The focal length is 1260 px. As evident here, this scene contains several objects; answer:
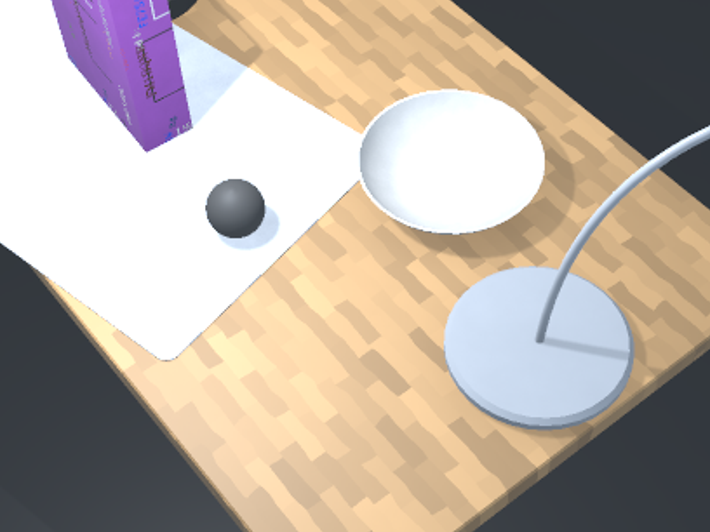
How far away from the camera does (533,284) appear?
3.785 feet

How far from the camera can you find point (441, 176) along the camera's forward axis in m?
1.250

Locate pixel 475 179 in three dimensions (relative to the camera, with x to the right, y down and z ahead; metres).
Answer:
(0.119, -0.085, 1.246)

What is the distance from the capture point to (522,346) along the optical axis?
1114 millimetres

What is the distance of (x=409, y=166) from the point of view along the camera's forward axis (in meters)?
1.258

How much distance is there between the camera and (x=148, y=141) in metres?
1.271

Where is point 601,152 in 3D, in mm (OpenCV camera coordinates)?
(246, -114, 1267)

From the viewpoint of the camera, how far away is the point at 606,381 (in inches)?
42.97

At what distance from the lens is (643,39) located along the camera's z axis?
236.7 centimetres

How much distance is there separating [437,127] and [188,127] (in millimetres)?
254

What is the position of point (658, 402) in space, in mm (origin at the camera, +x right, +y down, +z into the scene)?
(461, 208, 1914)

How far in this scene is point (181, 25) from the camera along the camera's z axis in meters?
1.391

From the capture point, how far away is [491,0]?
8.002ft

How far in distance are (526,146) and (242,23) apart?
0.359m
